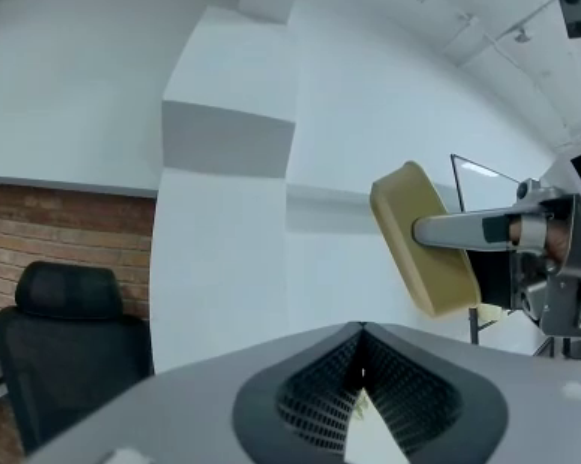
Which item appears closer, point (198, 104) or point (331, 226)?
point (198, 104)

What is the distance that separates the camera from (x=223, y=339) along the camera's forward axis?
2.245 ft

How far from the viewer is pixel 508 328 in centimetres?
110.7

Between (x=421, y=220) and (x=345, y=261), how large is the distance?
32.96 inches

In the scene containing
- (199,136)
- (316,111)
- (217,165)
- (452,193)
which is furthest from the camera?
(452,193)

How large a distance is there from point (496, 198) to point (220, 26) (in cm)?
167.6

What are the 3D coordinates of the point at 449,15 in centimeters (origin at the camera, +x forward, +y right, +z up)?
(105.9, 115.7, 181.5)

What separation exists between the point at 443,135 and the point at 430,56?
920mm

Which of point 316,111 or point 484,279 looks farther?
point 316,111

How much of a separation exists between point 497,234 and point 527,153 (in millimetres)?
2997

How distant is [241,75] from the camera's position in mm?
674

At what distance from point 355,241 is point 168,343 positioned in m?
0.817

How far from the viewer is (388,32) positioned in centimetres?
125.6

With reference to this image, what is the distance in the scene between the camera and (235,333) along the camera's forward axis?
69.5 centimetres

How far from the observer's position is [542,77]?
3.567ft

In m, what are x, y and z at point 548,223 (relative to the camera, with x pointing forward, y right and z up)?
(0.100, 0.193, 0.002)

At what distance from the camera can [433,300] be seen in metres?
0.178

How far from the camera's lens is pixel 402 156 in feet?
3.366

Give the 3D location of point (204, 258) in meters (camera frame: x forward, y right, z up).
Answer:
(0.718, -0.265, -0.080)

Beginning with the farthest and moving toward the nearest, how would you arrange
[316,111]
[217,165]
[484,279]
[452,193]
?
[452,193] → [316,111] → [217,165] → [484,279]

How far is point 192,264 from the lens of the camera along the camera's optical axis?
0.706 m

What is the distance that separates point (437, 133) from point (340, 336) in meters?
1.530

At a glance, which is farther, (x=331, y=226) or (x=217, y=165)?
(x=331, y=226)
